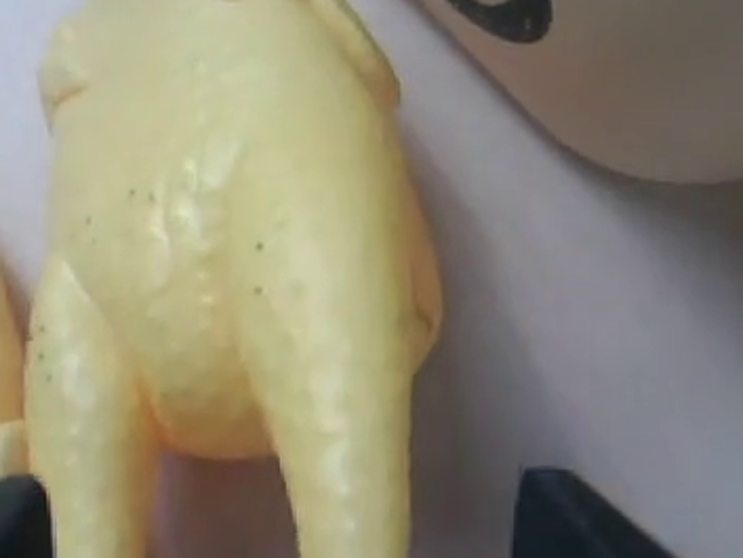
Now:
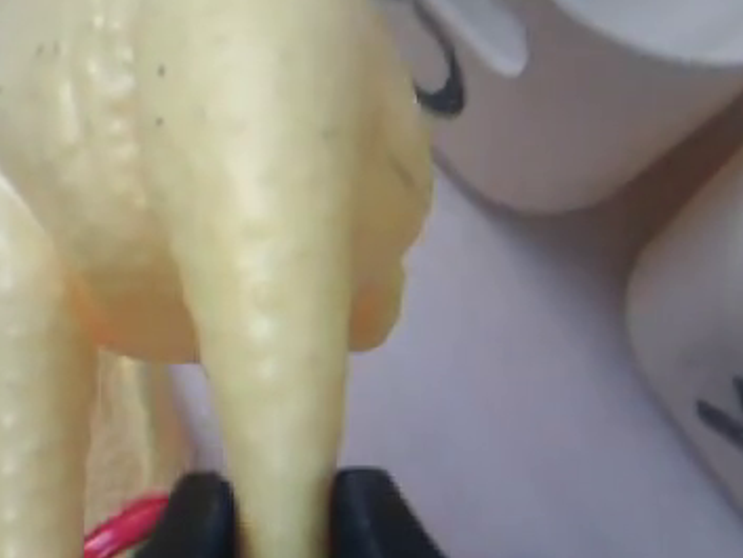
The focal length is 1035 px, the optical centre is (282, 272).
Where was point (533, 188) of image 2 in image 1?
[667, 154]
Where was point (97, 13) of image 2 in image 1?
moved
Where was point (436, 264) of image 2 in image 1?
[510, 275]
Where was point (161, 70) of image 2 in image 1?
moved
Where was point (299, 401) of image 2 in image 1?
moved
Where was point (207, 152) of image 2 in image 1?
moved
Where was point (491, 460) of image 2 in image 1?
out of view
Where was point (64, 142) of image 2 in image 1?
moved
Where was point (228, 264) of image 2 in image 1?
moved
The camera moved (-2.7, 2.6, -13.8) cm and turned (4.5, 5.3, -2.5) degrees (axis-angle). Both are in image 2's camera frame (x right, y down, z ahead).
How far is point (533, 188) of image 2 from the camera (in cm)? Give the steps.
Same point in image 1: (667, 154)
Lens distortion: small
Without the rotation = (667, 154) rotated by (-4.5, -5.3, 2.5) degrees = (562, 252)
Parallax in y = 252 − 188 = 64 px
Pixels from centre = 252 − 272 = -20 px
Depth = (focal length × move down − pixels from centre × move ahead) ÷ parallax = (1035 × 2.6 − (-20) × (-13.8)) ÷ 64 = (2691 − 276) ÷ 64 = 2415 ÷ 64 = 37.7 cm
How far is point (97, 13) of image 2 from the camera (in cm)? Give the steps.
Same point in image 1: it moved, so can't triangulate
Depth ≈ 14.5 cm
